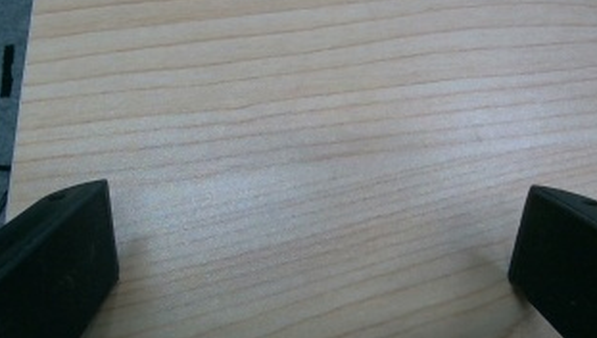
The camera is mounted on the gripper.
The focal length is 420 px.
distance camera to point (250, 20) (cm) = 15
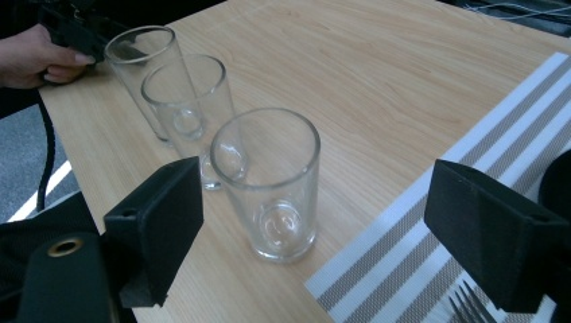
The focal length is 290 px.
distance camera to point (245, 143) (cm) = 19
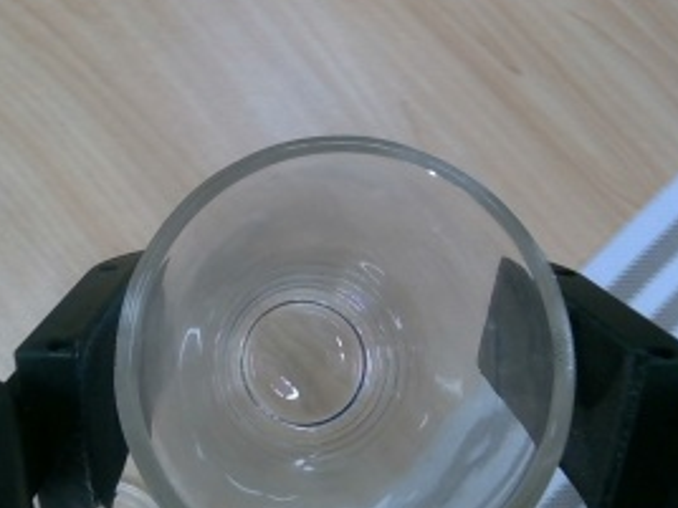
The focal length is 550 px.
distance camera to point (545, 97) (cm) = 28
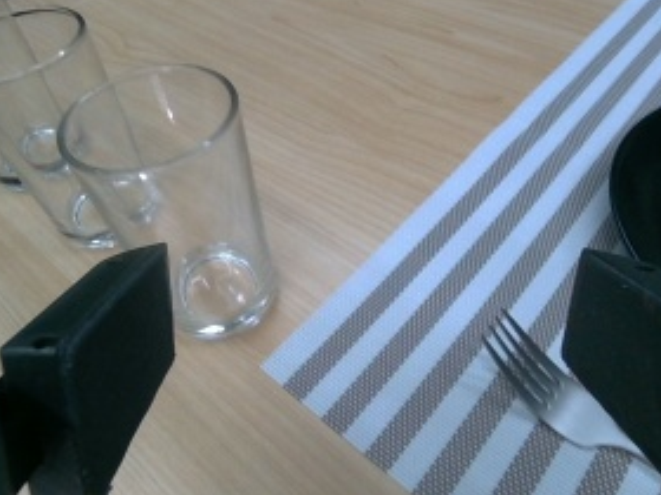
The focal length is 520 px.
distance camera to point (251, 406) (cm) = 22
